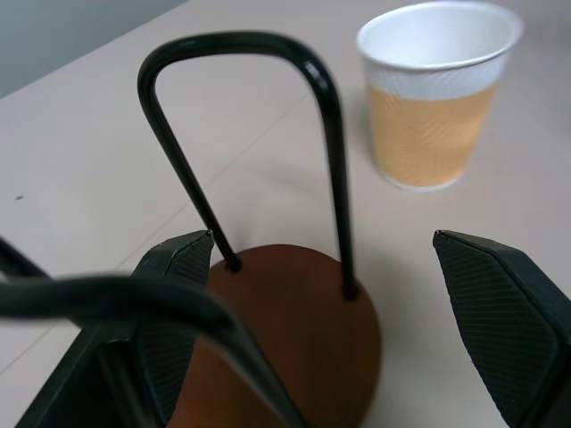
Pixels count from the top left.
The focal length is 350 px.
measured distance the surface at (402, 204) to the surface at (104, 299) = 195 millimeters.
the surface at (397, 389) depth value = 148 millimeters.
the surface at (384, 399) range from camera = 147 millimeters.
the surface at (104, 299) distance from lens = 62 millimeters.
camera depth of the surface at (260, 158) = 281 millimeters.
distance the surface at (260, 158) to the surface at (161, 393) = 228 millimeters.
